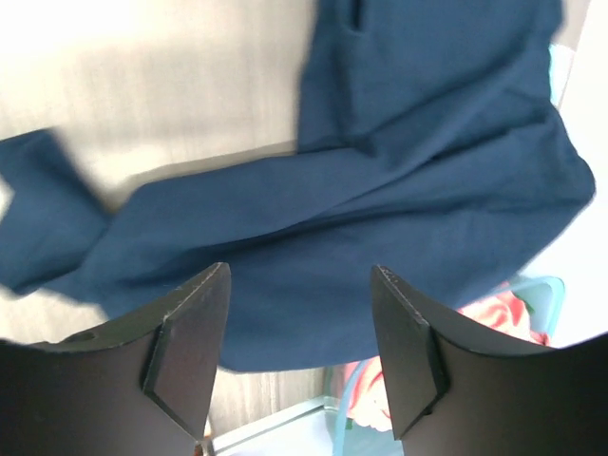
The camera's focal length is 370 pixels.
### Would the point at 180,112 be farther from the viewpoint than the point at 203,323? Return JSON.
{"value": true}

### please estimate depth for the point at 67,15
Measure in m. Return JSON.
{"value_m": 0.218}

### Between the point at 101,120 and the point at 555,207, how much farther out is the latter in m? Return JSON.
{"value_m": 0.164}

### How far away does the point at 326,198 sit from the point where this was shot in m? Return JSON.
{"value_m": 0.296}

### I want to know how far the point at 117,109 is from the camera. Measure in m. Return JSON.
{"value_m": 0.247}

